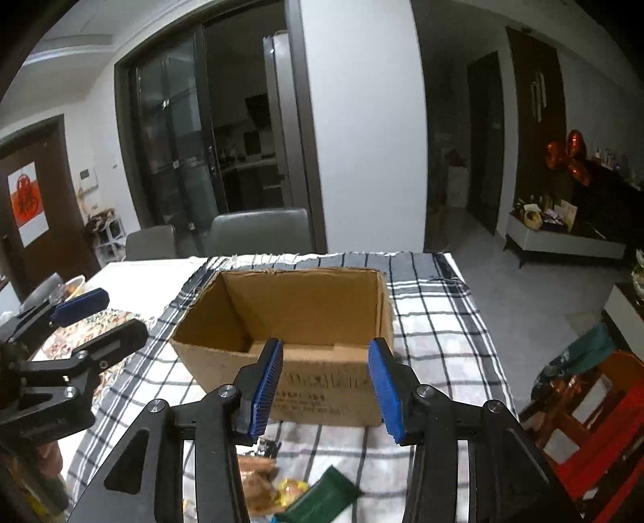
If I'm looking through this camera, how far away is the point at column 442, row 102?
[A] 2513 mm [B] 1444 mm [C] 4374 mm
A
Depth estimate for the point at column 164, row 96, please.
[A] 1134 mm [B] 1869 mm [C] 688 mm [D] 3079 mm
A
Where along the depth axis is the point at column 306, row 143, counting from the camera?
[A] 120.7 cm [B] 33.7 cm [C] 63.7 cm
A
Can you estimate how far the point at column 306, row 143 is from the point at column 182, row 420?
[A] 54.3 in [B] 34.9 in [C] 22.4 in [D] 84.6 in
A
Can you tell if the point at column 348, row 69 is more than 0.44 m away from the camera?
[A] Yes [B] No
A
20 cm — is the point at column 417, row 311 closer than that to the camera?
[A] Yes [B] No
B
